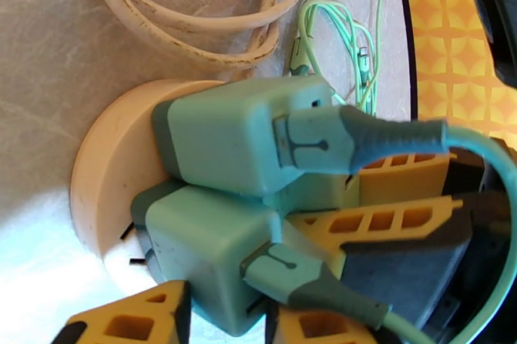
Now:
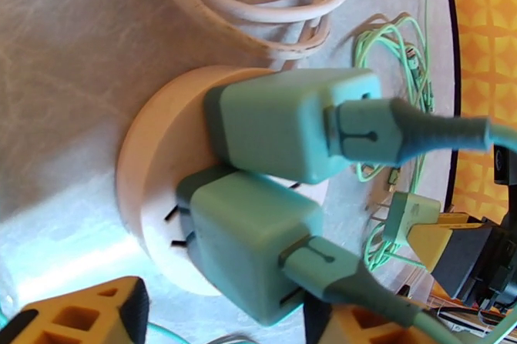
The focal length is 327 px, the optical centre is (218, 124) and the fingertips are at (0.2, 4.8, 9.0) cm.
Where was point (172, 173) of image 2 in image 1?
[125, 191]
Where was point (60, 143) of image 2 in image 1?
[12, 167]
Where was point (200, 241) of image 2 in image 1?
[159, 256]
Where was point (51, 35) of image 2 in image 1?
out of view
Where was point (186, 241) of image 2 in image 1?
[145, 258]
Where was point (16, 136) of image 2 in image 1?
out of view
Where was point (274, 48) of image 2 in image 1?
[222, 61]
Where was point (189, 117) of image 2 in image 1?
[138, 134]
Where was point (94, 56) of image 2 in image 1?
[42, 78]
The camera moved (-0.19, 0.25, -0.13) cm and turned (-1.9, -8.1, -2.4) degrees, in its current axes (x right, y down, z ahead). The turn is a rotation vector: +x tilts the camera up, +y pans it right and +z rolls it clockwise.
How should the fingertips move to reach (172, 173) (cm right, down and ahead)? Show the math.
Same point in image 1: (125, 191)
Lens distortion: small
Corrected for the turn = (125, 191) rotated by (1.9, 8.1, 2.4) degrees = (171, 175)
Parallax in y = 175 − 173 = 2 px, too small to triangulate
Depth ≈ 10.7 cm
Right of the camera = (x − centre x) × depth ÷ focal length = (172 − 218) × 10.7 ÷ 327 = -1.5 cm
Down from the camera = (y − centre y) × depth ÷ focal length = (173 − 124) × 10.7 ÷ 327 = 1.6 cm
Offset = (right, down, depth) − fingertips = (-1.5, 1.6, 10.7) − (0.2, 4.8, 9.0) = (-1.7, -3.2, 1.7) cm
Is that point where the fingertips would close? no
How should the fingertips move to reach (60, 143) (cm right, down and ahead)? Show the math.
Same point in image 1: (12, 167)
Lens distortion: too large to triangulate
Depth ≈ 11.2 cm
Right of the camera ≈ -6.0 cm
Down from the camera ≈ 0.7 cm
Offset = (right, down, depth) − fingertips = (-6.0, 0.7, 11.2) − (0.2, 4.8, 9.0) = (-6.2, -4.1, 2.2) cm
Is that point where the fingertips would close? no
